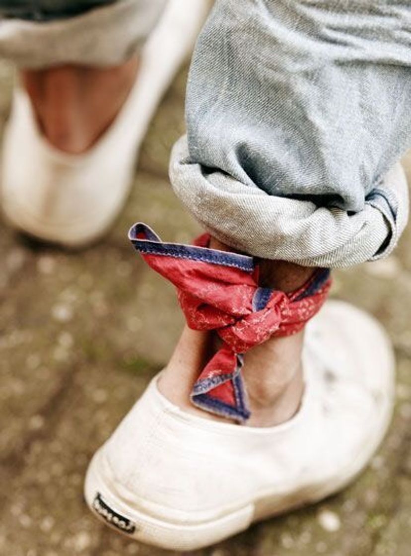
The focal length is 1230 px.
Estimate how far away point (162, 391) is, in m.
0.70
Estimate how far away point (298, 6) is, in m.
0.60
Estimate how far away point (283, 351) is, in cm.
70.6
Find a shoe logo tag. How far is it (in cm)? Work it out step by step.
Position in the image: (112, 515)
Opposite edges: (93, 500), (133, 532)
Size in pixels = sqrt((133 - 93)**2 + (532 - 500)**2) = 51 px
True size ~ 3.0 cm
Depth = focal length * true size / size in pixels = 1230 * 3.0 / 51 = 72.4 cm
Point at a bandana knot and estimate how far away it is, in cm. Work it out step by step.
Position in the image: (229, 310)
Opposite edges: (140, 223), (248, 416)
Size in pixels = sqrt((248 - 140)**2 + (416 - 223)**2) = 221 px
True size ~ 11.9 cm
Depth = focal length * true size / size in pixels = 1230 * 11.9 / 221 = 66.2 cm
